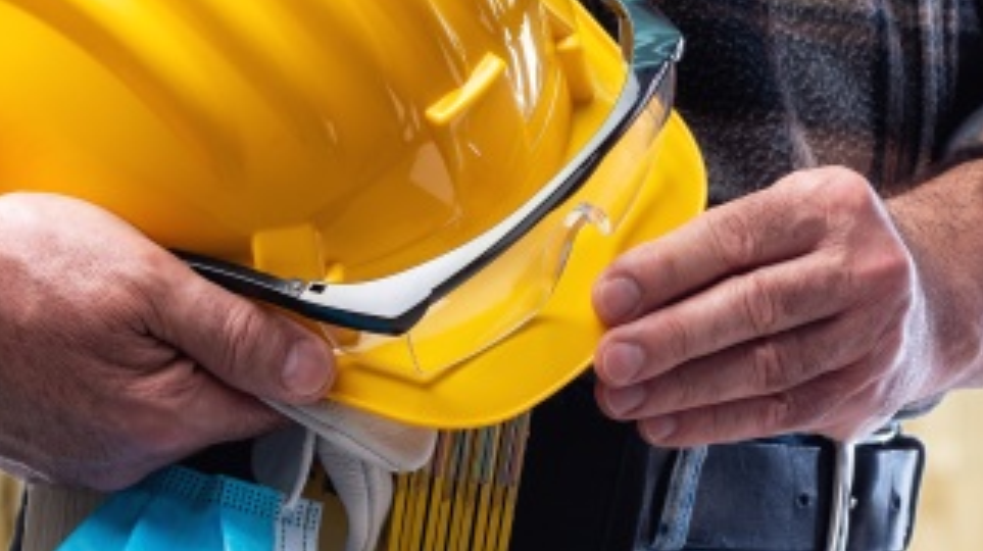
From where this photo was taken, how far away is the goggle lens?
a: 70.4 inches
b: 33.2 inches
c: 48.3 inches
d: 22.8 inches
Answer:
b: 33.2 inches
